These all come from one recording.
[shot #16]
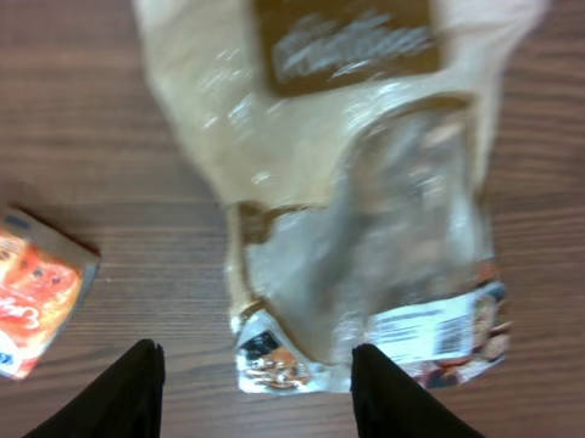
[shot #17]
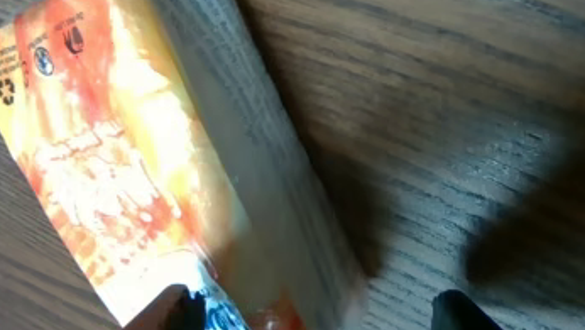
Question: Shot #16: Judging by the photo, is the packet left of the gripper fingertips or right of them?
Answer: left

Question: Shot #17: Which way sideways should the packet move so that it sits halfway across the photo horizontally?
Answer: right

